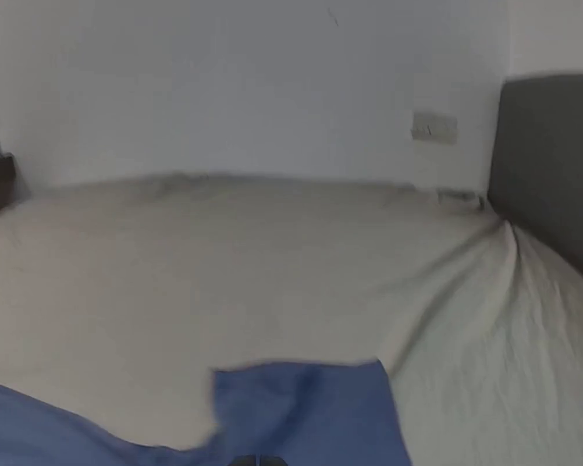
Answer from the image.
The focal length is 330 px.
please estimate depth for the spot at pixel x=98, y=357 That's 25.5 cm.
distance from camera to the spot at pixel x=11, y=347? Somewhere near 25.9 cm.
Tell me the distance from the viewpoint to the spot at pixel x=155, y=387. Looks like 23.1 cm.
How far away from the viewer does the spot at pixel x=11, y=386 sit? The camera is 21.5 cm from the spot at pixel x=11, y=386.
